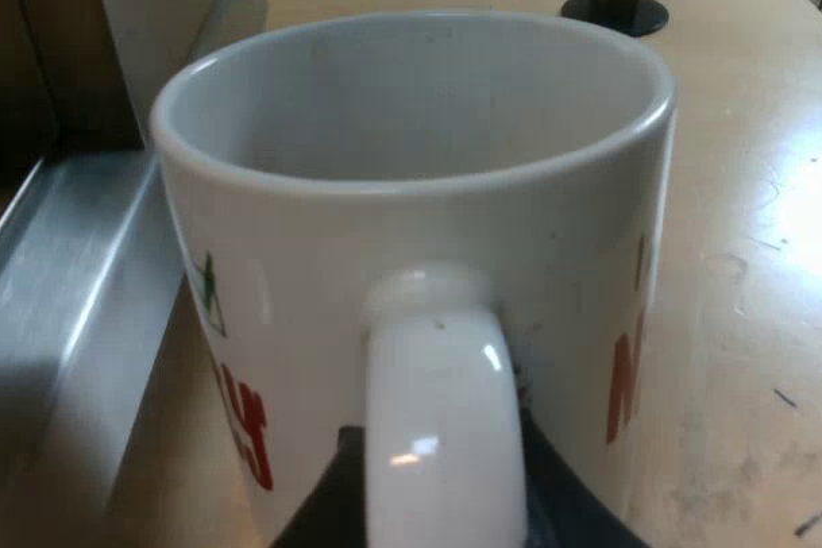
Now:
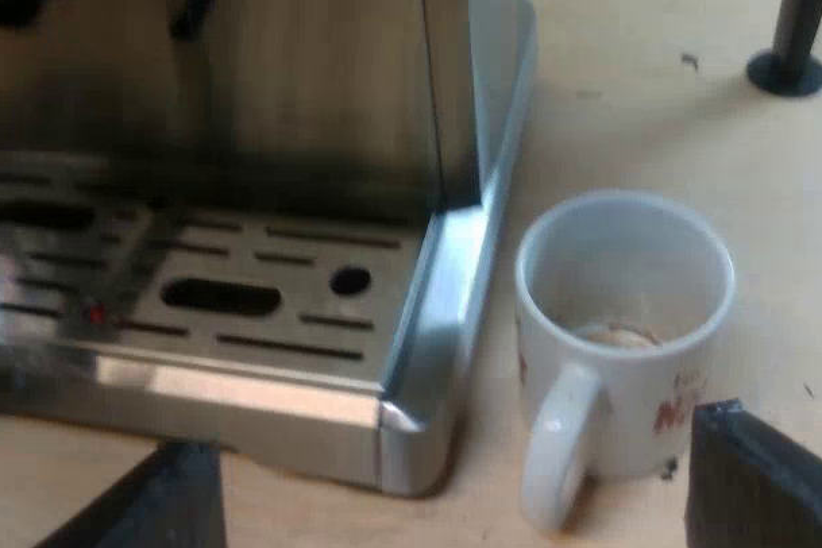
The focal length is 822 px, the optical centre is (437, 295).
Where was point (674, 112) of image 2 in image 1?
hidden
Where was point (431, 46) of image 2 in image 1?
out of view
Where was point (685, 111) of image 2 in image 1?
hidden
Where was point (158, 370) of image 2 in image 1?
out of view
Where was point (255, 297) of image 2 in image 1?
out of view
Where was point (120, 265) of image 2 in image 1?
out of view
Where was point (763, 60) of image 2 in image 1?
[583, 4]
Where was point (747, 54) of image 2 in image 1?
[561, 1]
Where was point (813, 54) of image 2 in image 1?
out of view
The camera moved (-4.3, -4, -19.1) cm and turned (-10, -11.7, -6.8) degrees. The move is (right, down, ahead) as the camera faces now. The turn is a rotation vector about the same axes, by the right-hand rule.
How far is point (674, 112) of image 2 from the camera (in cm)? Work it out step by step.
Same point in image 1: hidden, so can't triangulate
Depth by eye ≈ 51.6 cm
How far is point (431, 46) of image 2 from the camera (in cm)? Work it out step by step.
Same point in image 1: out of view, so can't triangulate
Depth by eye ≈ 34.9 cm
